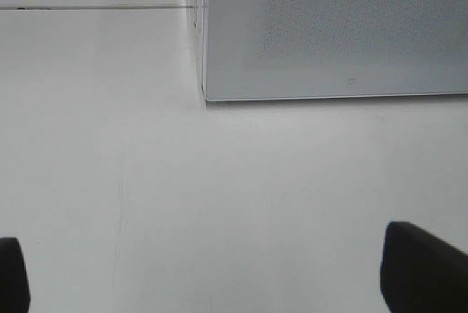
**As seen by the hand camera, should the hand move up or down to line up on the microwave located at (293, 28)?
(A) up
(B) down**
(A)

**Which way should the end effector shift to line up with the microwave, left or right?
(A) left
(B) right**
(B)

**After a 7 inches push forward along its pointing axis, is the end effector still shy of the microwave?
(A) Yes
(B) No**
(A)

